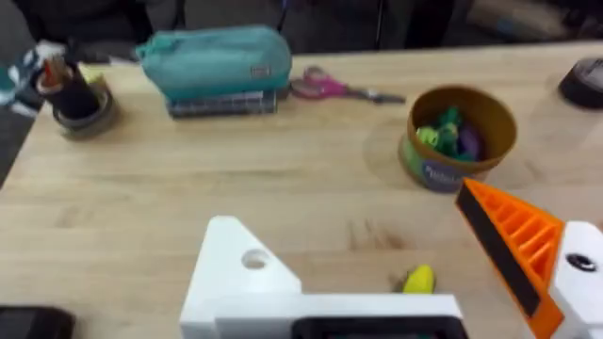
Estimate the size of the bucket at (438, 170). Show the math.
Physical span: about 15.2 cm
Edges: (422, 183), (485, 94)
Span in the image = sqrt((485 - 422)^2 + (183 - 94)^2) = 109 px
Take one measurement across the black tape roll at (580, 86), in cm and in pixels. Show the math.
Physical span: about 7.6 cm
Edges: (580, 60), (580, 105)
Span in the image = 105 - 60 = 45 px
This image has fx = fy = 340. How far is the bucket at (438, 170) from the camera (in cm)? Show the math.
Distance = focal length * physical span / span in the image = 340 * 15.2 / 109 = 47.4 cm
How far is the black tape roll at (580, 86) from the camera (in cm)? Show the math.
Distance = focal length * physical span / span in the image = 340 * 7.6 / 45 = 57.4 cm
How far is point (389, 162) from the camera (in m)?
0.540
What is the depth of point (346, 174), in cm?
53.2
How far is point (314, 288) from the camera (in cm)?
44.8
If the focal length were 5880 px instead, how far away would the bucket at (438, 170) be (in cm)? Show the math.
Distance = focal length * physical span / span in the image = 5880 * 15.2 / 109 = 820.0 cm
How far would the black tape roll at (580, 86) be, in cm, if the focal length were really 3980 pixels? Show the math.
Distance = focal length * physical span / span in the image = 3980 * 7.6 / 45 = 672.2 cm
